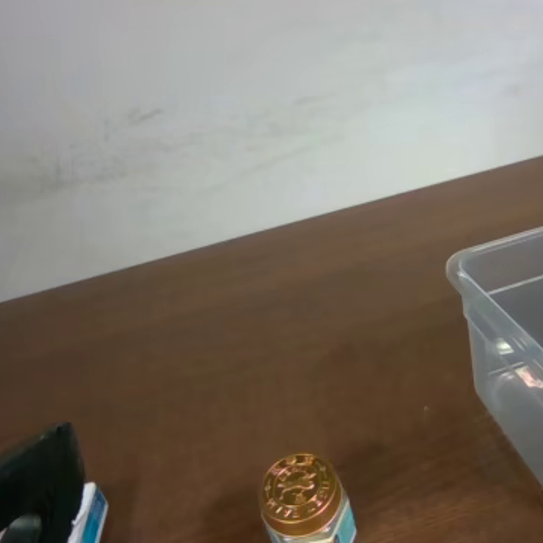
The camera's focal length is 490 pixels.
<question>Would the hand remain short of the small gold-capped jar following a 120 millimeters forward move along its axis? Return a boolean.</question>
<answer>false</answer>
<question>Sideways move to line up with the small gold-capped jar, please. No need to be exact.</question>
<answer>left by 7 millimeters</answer>
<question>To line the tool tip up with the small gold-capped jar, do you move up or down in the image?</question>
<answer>down</answer>
